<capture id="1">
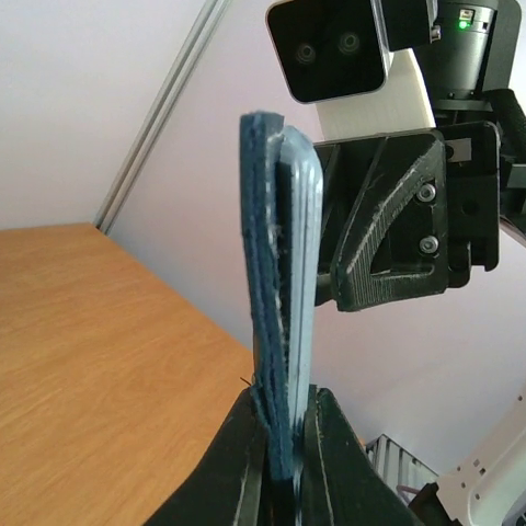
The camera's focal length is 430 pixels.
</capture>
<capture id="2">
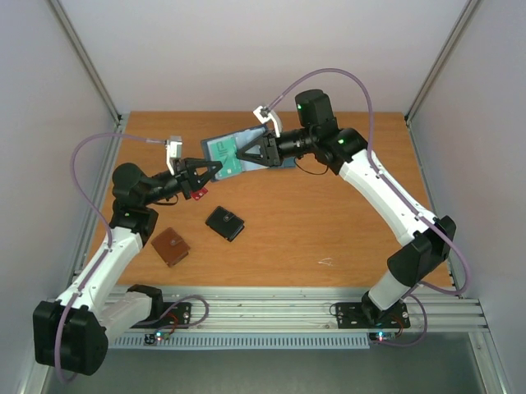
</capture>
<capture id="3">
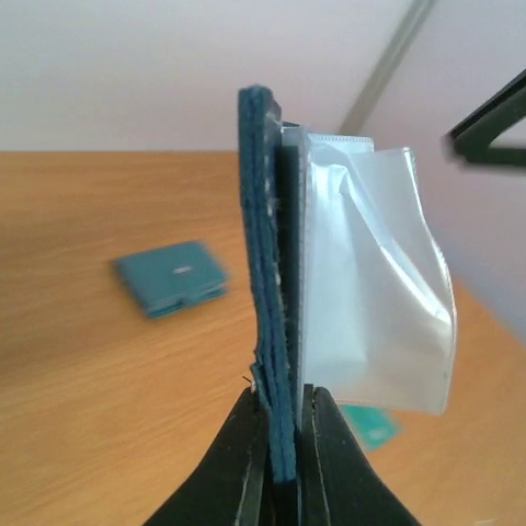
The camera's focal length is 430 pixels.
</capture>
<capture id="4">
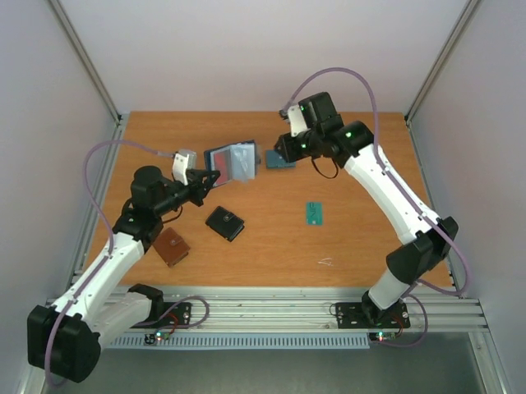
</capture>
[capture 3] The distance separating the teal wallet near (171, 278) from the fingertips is 365 mm.
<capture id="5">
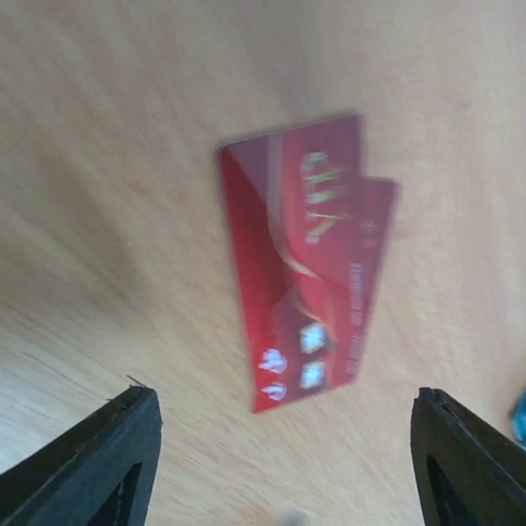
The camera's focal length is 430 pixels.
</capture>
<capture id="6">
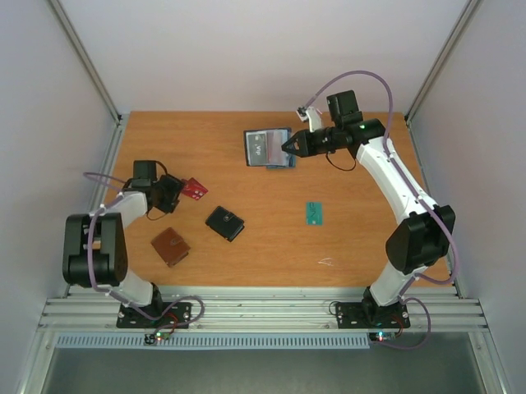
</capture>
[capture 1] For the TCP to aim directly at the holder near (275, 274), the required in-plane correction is 1 mm to the left and 41 mm up.
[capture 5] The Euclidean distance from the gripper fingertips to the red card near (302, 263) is 57 mm.
